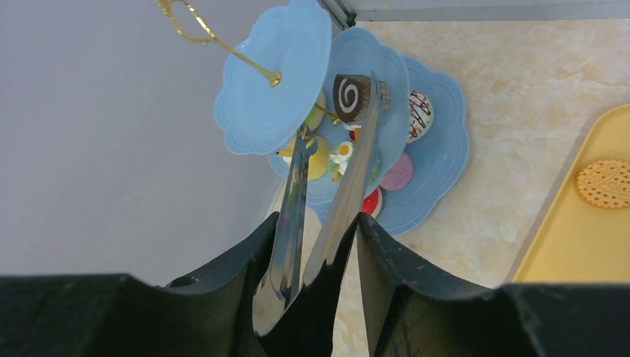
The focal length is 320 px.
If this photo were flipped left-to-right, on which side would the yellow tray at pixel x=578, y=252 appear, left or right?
left
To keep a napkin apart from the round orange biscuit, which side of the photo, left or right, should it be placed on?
left
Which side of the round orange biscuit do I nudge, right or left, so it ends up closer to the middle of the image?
right
